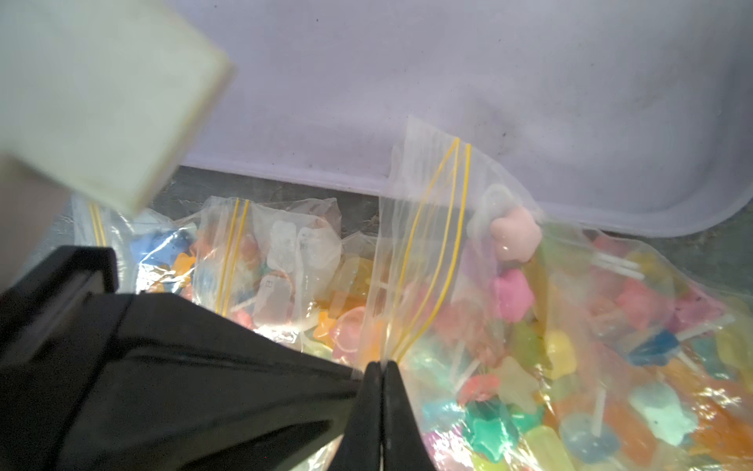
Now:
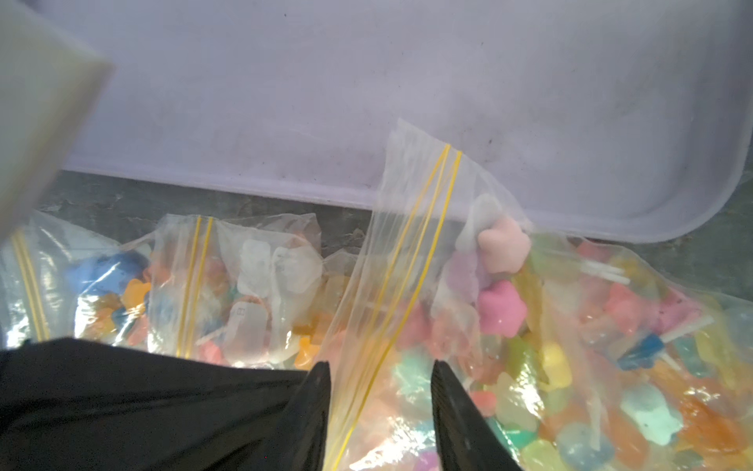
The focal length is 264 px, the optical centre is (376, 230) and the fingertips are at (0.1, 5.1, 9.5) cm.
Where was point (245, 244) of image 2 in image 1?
[275, 224]
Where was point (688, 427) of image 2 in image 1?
[704, 430]
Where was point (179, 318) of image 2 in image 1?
[218, 287]
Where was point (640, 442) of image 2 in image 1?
[648, 439]
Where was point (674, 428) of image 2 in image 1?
[688, 429]
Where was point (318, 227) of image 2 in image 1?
[338, 212]
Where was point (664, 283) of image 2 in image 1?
[683, 280]
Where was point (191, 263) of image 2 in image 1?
[229, 239]
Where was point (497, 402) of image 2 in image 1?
[501, 386]
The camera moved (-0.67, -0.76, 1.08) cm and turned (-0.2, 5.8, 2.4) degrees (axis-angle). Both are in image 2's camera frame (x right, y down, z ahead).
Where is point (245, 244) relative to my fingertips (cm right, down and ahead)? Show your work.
Same point in image 1: (275, 224)
Lens distortion: small
Without the rotation = (275, 224) rotated by (0.2, -5.8, -2.4) degrees = (243, 228)
Disparity in y = 228 − 244 = -16 px
Pixels from centre = 228 − 230 = -2 px
Depth = (focal length × move down − pixels from centre × move ahead) ÷ disparity = (264 × (-0.76) − (-2) × 1.08) ÷ (-16) = (-200.64 − (-2.16)) ÷ (-16) = -198.48 ÷ (-16) = 12.4 cm
Right of the camera = (x − centre x) × depth ÷ focal length = (245 − 376) × 12.4 ÷ 264 = -6.2 cm
Down from the camera = (y − centre y) × depth ÷ focal length = (244 − 230) × 12.4 ÷ 264 = 0.7 cm
From the fingertips = (right, down, depth) − fingertips = (-6.2, 0.7, 12.4) − (0.1, 5.1, 9.5) = (-6.3, -4.4, 2.9) cm
Would closing now pinch that exact spot? no
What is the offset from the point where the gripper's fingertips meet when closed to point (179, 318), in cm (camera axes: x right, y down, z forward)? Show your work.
Same point in image 1: (218, 287)
Lens distortion: small
Without the rotation = (218, 287) rotated by (0.2, -5.8, -2.4) degrees = (182, 298)
Disparity in y = 298 − 318 = -20 px
Pixels from centre = 298 − 230 = 68 px
Depth = (focal length × move down − pixels from centre × move ahead) ÷ disparity = (264 × (-0.76) − 68 × 1.08) ÷ (-20) = (-200.64 − 73.44) ÷ (-20) = -274.08 ÷ (-20) = 13.7 cm
Right of the camera ≈ -10.3 cm
Down from the camera ≈ 4.3 cm
From the fingertips = (right, down, depth) − fingertips = (-10.3, 4.3, 13.7) − (0.1, 5.1, 9.5) = (-10.4, -0.8, 4.2) cm
Would closing now pinch that exact spot? no
